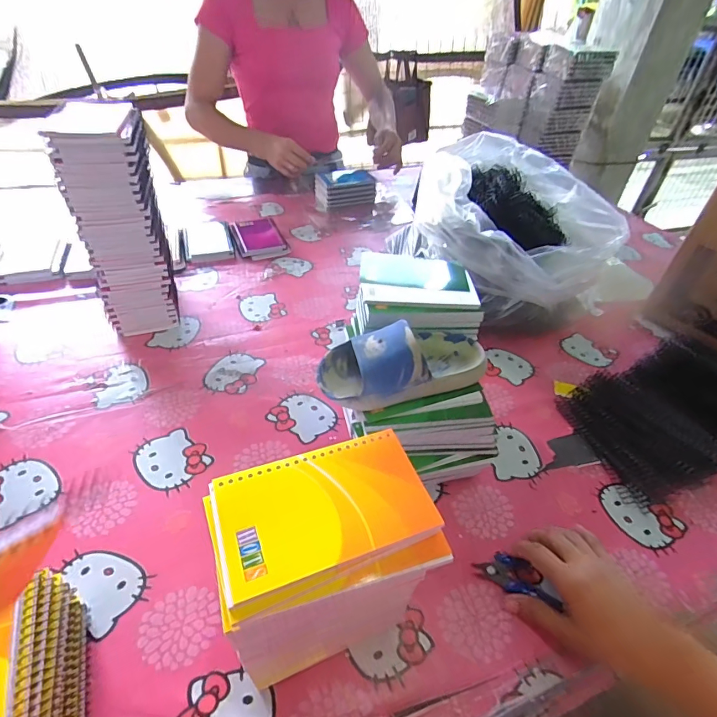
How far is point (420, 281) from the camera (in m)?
0.514
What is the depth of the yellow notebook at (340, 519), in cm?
27.6
